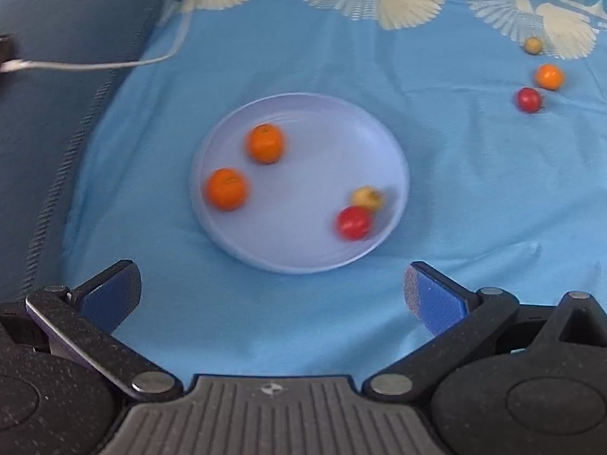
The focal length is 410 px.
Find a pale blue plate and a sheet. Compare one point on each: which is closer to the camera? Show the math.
Pale blue plate: at (303, 255), depth: about 33.9 cm
Sheet: at (450, 184), depth: about 37.6 cm
Depths: 33.9 < 37.6
Closer to the camera: pale blue plate
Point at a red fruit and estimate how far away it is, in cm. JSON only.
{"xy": [353, 222], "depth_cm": 33.5}
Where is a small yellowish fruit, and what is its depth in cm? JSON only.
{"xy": [368, 198], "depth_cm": 35.0}
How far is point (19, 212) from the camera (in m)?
0.293
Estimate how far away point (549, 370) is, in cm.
5.1
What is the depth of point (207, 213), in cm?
35.1
